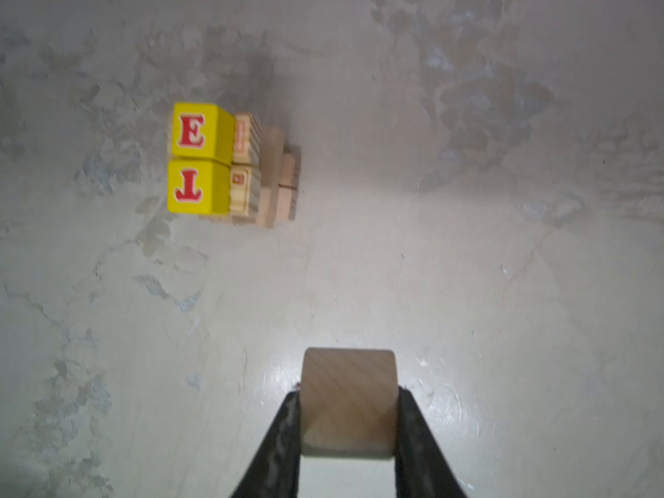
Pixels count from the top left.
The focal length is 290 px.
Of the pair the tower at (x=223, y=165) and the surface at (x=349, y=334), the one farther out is the surface at (x=349, y=334).
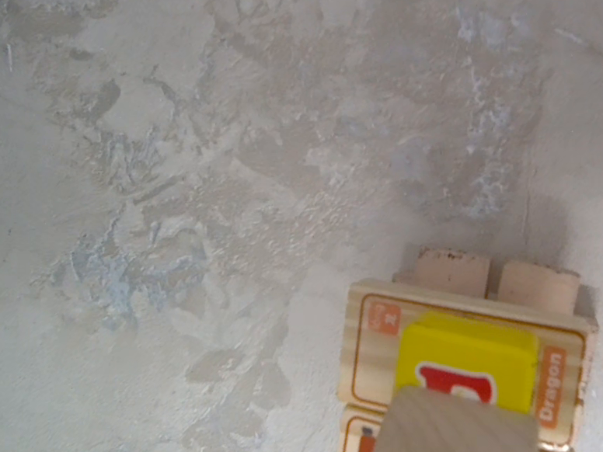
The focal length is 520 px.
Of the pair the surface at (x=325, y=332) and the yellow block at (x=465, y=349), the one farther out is the surface at (x=325, y=332).
